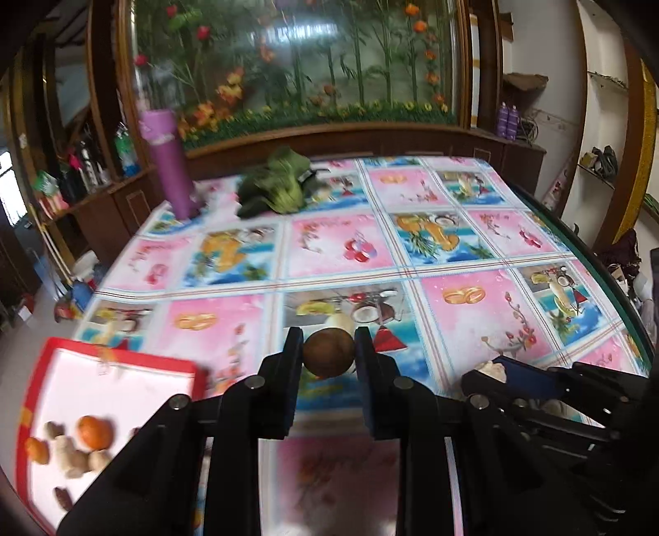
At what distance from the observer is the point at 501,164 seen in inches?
41.06

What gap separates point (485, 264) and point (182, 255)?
0.409 meters

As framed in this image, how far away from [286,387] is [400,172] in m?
0.474

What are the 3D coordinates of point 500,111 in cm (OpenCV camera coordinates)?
(95.1, -88.0, 92.9)

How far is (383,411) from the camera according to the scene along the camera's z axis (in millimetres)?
69

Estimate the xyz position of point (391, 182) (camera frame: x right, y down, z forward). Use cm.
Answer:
(12.1, -16.6, 43.8)

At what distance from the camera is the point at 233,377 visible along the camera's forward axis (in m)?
0.188

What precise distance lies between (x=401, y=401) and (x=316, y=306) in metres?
0.174

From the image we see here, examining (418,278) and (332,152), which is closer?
(418,278)

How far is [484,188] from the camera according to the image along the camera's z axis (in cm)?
41.7

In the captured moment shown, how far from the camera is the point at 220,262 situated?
1.000ft

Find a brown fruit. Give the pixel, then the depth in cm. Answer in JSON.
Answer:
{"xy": [328, 355], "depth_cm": 9.9}

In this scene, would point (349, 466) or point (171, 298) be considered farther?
point (171, 298)

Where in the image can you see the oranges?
(94, 431)

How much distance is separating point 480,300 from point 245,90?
1.236m

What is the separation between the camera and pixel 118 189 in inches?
36.38

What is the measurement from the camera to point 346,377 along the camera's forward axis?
185mm

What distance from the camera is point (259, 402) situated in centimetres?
7.0

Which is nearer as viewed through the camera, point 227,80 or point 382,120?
point 227,80

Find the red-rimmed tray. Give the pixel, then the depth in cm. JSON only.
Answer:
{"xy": [120, 359], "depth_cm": 16.8}
